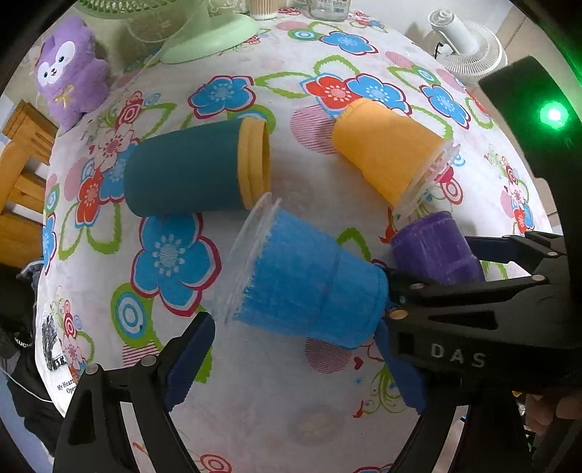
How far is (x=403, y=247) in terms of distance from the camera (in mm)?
132

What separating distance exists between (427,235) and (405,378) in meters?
0.085

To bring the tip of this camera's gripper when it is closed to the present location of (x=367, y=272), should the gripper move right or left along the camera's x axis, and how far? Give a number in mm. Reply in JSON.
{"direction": "right", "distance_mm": 38}

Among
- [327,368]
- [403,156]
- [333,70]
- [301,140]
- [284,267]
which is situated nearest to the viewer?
[284,267]

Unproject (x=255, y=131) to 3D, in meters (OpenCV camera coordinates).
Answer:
(-0.022, -0.072, 0.117)

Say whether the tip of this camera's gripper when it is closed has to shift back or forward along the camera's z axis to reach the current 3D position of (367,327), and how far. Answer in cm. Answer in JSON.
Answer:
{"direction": "back", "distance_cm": 2.6}

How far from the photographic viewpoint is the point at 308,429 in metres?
0.137

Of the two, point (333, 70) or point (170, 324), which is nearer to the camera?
point (170, 324)

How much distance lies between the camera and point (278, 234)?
94mm

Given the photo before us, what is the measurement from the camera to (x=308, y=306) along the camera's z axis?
0.319ft

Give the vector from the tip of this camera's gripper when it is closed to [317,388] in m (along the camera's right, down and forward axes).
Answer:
(0.019, 0.066, 0.014)

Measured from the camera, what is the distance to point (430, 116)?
0.189m

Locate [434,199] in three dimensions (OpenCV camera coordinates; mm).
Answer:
(129, -50, 170)

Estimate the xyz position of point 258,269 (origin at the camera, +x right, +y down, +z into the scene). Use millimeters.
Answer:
(-14, 6, 90)

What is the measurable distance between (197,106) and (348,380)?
0.969 feet

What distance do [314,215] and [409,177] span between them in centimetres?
7.6

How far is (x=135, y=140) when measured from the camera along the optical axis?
0.591ft

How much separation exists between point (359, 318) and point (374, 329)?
13mm

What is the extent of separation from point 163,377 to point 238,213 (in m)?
0.128

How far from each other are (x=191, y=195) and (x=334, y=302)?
0.104 metres

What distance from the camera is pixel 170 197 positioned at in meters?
0.126

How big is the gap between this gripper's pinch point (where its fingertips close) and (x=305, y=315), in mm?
33

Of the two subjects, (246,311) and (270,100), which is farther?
(270,100)

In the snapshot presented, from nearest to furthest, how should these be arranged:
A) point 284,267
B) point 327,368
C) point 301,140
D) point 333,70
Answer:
point 284,267, point 327,368, point 301,140, point 333,70

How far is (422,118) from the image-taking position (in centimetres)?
18.7

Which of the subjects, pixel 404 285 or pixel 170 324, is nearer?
pixel 404 285

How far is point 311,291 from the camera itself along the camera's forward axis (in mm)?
96
